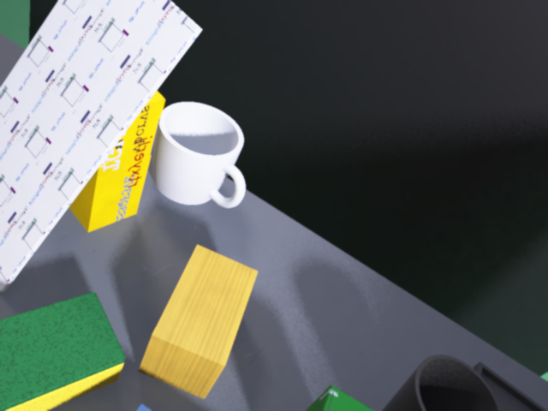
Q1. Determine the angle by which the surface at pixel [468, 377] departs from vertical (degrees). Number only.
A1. 7

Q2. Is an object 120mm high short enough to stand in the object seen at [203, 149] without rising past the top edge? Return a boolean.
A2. False

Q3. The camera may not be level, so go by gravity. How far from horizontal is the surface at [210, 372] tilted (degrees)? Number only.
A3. 90

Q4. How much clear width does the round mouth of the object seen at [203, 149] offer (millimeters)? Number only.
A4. 76

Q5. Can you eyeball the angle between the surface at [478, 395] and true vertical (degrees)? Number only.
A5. 7

